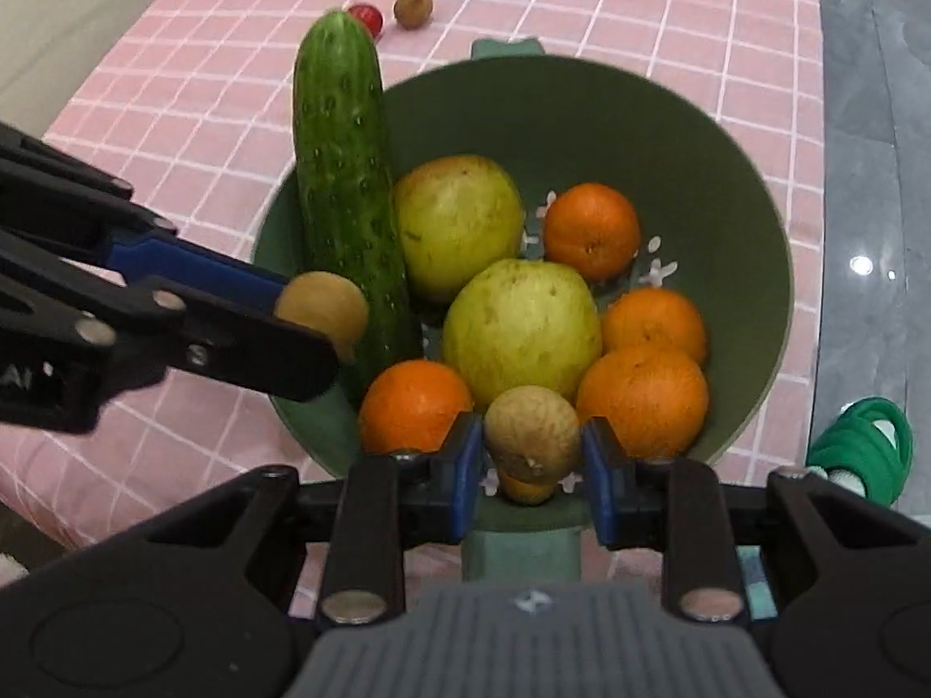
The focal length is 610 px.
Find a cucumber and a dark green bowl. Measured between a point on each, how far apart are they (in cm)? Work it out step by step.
Cucumber: at (338, 111), depth ≈ 20.2 cm
Dark green bowl: at (559, 122), depth ≈ 26.9 cm
Gap across the image ≈ 8.2 cm
Depth gap = 26.9 − 20.2 = 6.7 cm
Distance = √(gap across the image² + depth gap²) = √(8.2² + 6.7²) = 10.6 cm
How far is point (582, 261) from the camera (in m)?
0.26
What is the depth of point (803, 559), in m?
0.07
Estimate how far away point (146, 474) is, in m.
0.25
